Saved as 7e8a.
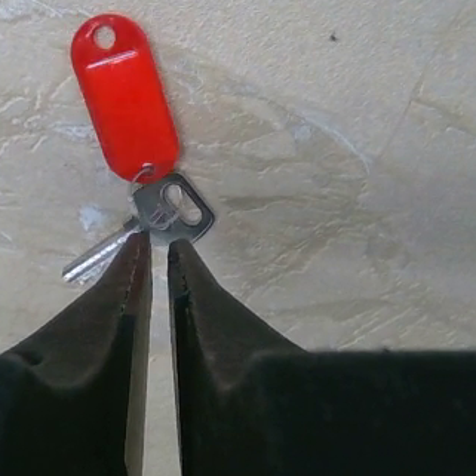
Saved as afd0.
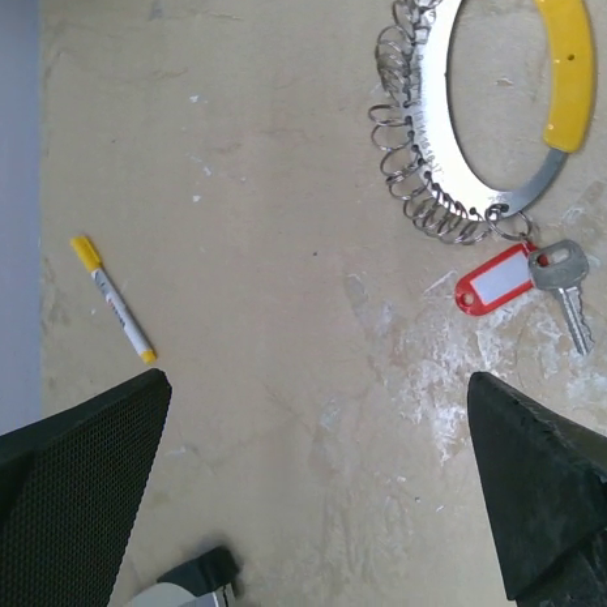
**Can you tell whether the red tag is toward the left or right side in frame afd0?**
right

